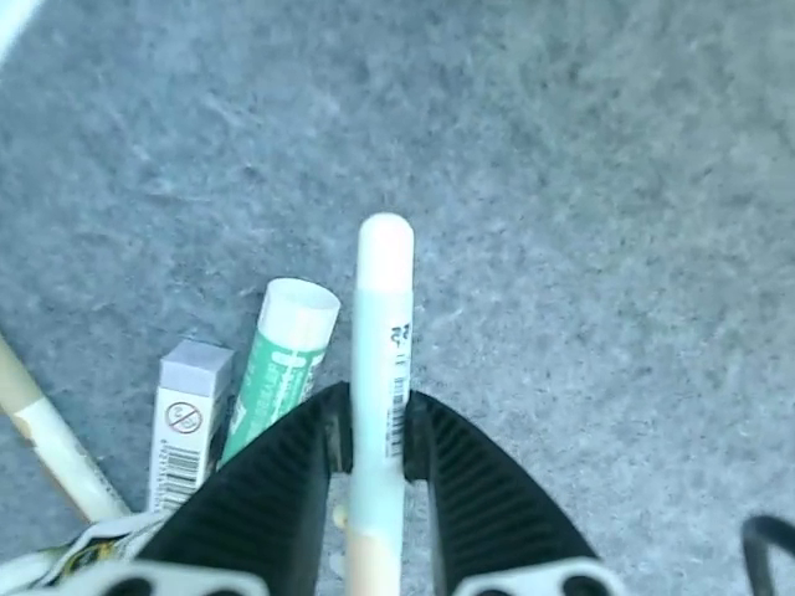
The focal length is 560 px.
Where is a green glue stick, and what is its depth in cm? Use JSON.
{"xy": [282, 359], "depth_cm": 14.8}
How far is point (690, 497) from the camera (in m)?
0.185
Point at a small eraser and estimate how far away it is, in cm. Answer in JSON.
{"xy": [185, 419], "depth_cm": 15.7}
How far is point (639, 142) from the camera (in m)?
0.148
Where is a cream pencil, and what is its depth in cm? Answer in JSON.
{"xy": [45, 448], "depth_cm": 16.7}
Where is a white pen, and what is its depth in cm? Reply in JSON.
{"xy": [379, 335], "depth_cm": 11.8}
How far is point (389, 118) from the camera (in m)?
0.146
